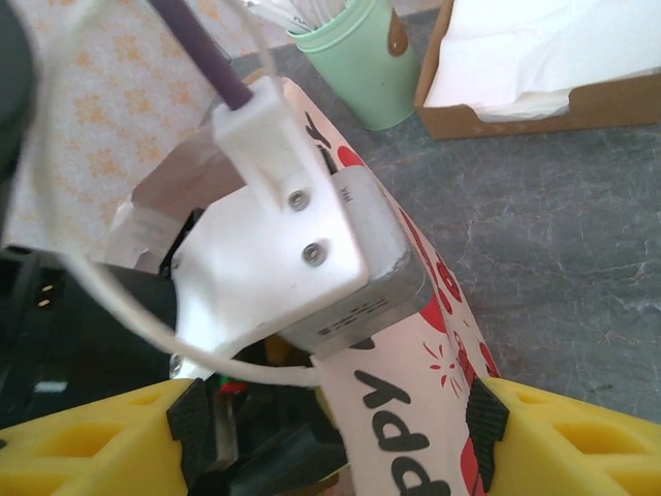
(1) in the cam frame, jaws up or down toward the green cup @ [363, 52]
Answer in JSON.
Solution: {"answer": "up"}
(2) The green cup @ [363, 52] — how far ahead of the fingertips along the approach axis? Answer in centimeters. Answer in JSON.
Solution: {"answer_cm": 39.6}
(3) Looking at the image, is the green cup @ [363, 52] situated on the gripper's left or right? Answer in JSON.
Solution: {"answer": "right"}
